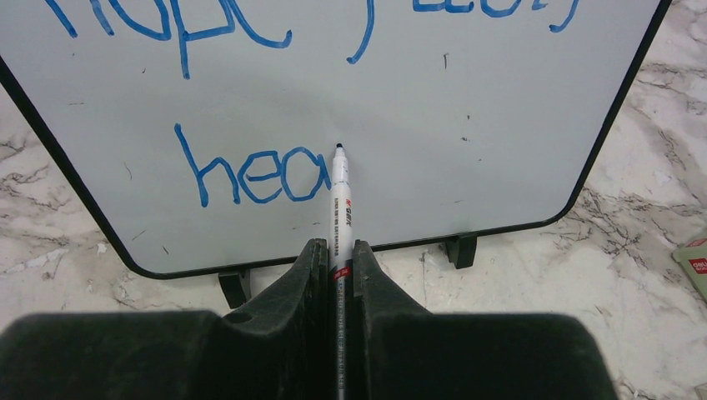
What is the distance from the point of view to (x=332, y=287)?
0.305 ft

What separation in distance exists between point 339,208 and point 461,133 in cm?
8.6

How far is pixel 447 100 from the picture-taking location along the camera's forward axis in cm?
18.3

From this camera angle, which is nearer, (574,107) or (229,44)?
(229,44)

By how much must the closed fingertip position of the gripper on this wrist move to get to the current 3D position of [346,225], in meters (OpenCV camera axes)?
(0.001, -0.010, 0.002)

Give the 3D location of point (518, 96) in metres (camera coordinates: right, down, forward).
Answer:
(0.084, -0.056, 0.186)

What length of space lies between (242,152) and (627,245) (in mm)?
307

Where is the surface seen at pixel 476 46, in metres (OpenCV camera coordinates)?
(0.056, -0.073, 0.166)

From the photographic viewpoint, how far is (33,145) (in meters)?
0.268

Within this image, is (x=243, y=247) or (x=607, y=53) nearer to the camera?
(x=607, y=53)

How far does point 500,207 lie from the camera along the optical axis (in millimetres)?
239

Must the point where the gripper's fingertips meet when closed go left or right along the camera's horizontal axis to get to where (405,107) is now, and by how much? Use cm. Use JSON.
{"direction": "right", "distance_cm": 3.0}

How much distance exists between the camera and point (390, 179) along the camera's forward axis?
0.694 ft

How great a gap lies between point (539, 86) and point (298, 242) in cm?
16.5

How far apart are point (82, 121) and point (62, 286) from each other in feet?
0.486

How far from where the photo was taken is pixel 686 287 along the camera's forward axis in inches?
11.35

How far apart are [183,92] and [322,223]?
4.20 inches

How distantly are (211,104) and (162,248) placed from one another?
0.343 feet

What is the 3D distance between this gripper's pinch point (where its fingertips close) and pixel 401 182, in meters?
0.079

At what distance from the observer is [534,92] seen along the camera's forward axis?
186 millimetres

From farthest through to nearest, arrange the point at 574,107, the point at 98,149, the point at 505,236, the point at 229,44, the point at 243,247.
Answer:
the point at 505,236 → the point at 243,247 → the point at 574,107 → the point at 98,149 → the point at 229,44

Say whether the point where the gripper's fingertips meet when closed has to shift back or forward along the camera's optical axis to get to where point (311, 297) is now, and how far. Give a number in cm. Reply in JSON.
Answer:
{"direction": "back", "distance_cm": 6.4}

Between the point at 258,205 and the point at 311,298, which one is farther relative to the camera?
the point at 258,205

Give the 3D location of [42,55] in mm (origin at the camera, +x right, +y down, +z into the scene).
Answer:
(-126, -59, 143)

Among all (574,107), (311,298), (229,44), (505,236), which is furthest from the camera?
(505,236)

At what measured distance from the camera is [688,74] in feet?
1.125

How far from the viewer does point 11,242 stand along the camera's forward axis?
25.0 centimetres
